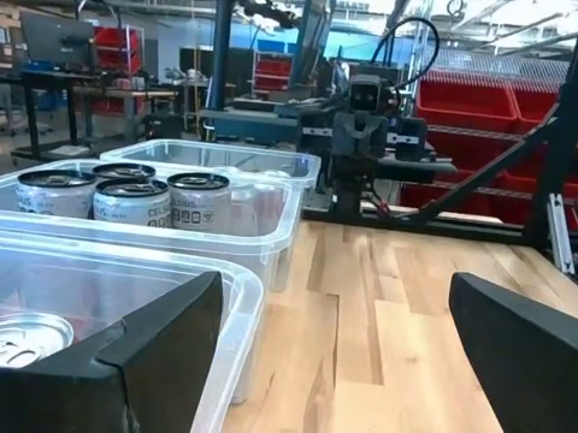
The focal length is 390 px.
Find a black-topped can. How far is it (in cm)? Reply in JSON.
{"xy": [133, 202], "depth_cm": 28.7}
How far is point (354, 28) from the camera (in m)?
4.454
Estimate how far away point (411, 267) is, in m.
0.597
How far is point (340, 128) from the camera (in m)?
0.556
